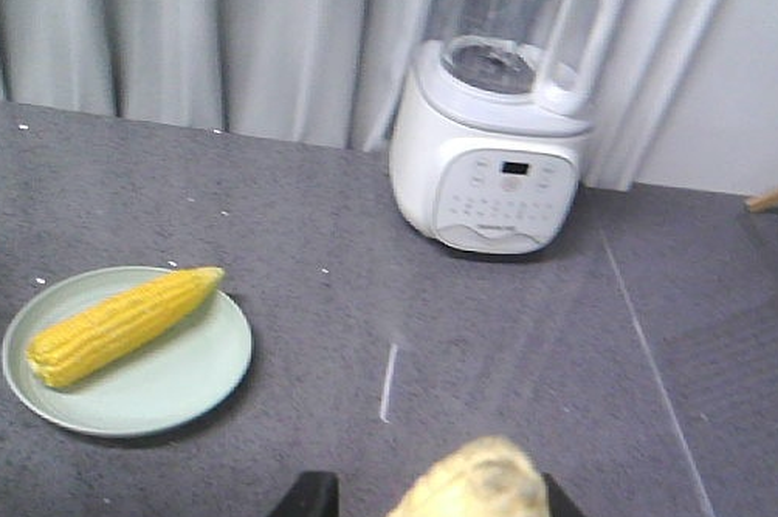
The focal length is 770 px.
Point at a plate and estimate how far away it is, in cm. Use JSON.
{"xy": [160, 386], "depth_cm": 64.4}
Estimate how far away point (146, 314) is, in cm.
64.2
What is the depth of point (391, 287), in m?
0.803
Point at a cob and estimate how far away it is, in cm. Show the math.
Location: (89, 339)
Endpoints: (33, 369), (223, 274)
Size in pixels = sqrt((223 - 33)^2 + (369 - 274)^2) = 212 px
Actual size ≈ 17.6 cm
Depth = focal length * actual size / size in pixels = 770 * 17.6 / 212 = 63.9 cm
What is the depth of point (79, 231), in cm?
77.0
